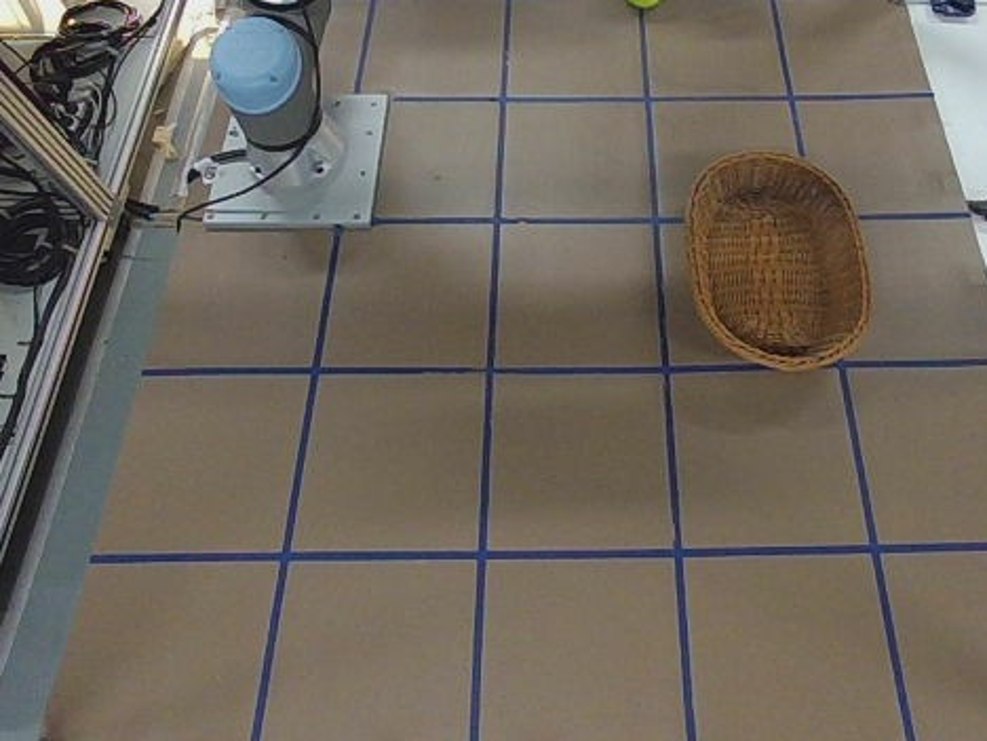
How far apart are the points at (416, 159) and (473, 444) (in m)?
0.477
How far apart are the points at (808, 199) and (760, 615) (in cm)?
57.6
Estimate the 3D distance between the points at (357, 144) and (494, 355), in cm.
42.6
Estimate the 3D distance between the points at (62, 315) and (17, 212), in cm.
32.1
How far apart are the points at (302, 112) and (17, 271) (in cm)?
128.8
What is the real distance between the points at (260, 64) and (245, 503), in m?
0.565
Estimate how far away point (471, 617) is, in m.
0.911
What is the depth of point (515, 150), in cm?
125.1
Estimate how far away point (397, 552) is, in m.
0.951
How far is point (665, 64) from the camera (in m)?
1.342
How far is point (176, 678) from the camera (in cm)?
88.2
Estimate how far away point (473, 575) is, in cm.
93.4
